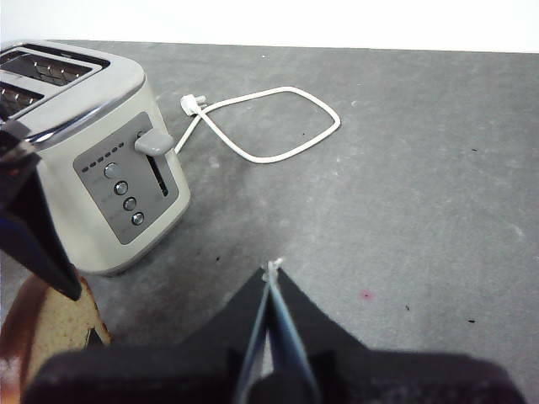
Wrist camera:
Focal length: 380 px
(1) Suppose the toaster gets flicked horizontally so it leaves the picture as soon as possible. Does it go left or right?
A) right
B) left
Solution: B
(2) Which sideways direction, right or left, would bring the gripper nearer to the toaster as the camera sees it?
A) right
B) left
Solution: B
